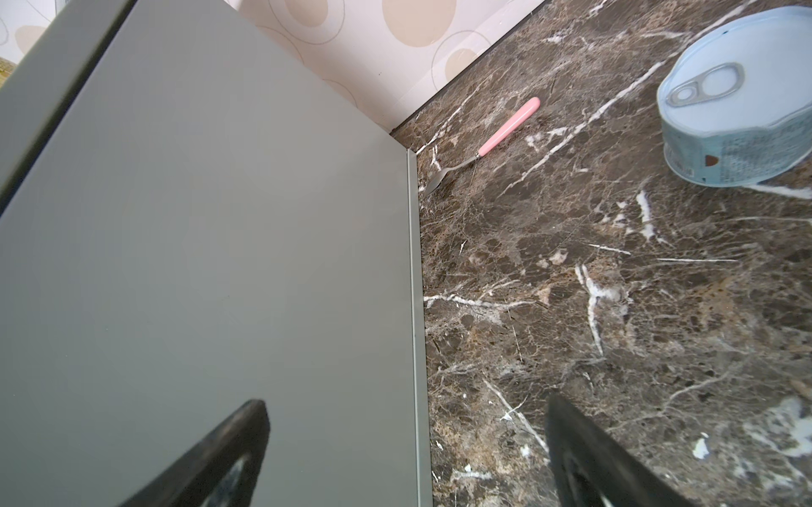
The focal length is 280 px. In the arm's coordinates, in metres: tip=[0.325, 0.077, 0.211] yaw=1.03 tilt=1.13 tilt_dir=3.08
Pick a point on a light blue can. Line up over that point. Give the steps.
Light blue can: pixel (734, 94)
Spot straight below the gripper: (579, 405)
Offset right in the image ≈ 0.139 m
Offset up in the image ≈ 0.153 m
Image right, in the arm's axes = (cos(yaw), sin(yaw)) = (cos(1.03), sin(1.03)) = (0.515, 0.857)
Image up, in the arm's axes = (-sin(yaw), cos(yaw)) = (-0.857, 0.515)
Move = offset right × image right + offset up × image up = 0.139 × (0.515, 0.857) + 0.153 × (-0.857, 0.515) = (-0.060, 0.198) m
Target = tip + move = (0.325, 0.077) + (-0.060, 0.198) = (0.265, 0.275) m
Distance to move = √((-0.060)² + 0.198²) = 0.207 m
Lined up before moving (within 0.02 m)? 0.207 ≥ 0.02, so no
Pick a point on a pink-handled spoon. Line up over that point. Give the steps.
Pink-handled spoon: pixel (534, 102)
Spot straight below the gripper: (579, 405)
Offset right in the image ≈ 0.034 m (as if seen from straight overhead; perspective puts the point's pixel left of the landing spot)
Offset up in the image ≈ 0.279 m
Image right, in the arm's axes = (cos(yaw), sin(yaw)) = (cos(1.03), sin(1.03)) = (0.515, 0.857)
Image up, in the arm's axes = (-sin(yaw), cos(yaw)) = (-0.857, 0.515)
Move = offset right × image right + offset up × image up = 0.034 × (0.515, 0.857) + 0.279 × (-0.857, 0.515) = (-0.222, 0.173) m
Target = tip + move = (0.325, 0.077) + (-0.222, 0.173) = (0.103, 0.250) m
Distance to move = √((-0.222)² + 0.173²) = 0.281 m
Lined up before moving (within 0.02 m)? 0.281 ≥ 0.02, so no
